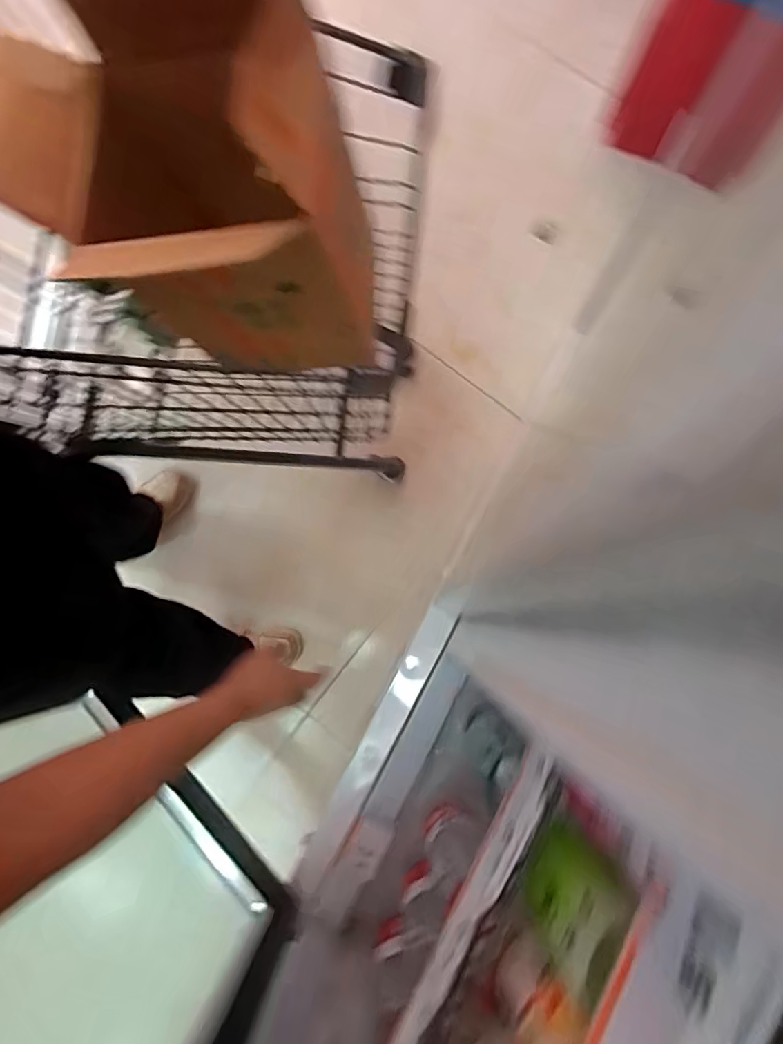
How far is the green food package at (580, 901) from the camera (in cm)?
35.3
